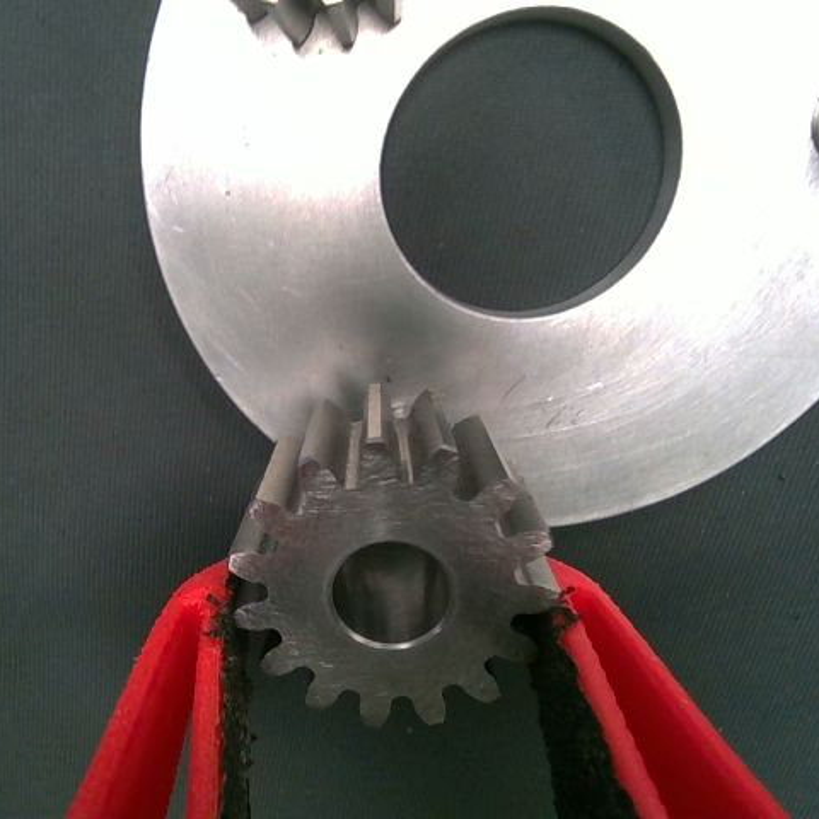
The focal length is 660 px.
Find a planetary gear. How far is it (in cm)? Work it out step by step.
Position in the image: (408, 567)
Edge pixels: (343, 692), (458, 424)
Size in pixels = sqrt((458 - 343)^2 + (692 - 424)^2) = 292 px
Real size: about 4.2 cm
Depth = focal length * real size / size in pixels = 660 * 4.2 / 292 = 9.5 cm
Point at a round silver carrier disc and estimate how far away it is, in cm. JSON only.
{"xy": [623, 393], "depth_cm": 12.4}
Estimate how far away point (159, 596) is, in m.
0.16
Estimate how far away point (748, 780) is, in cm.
6.0
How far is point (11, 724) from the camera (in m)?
0.17
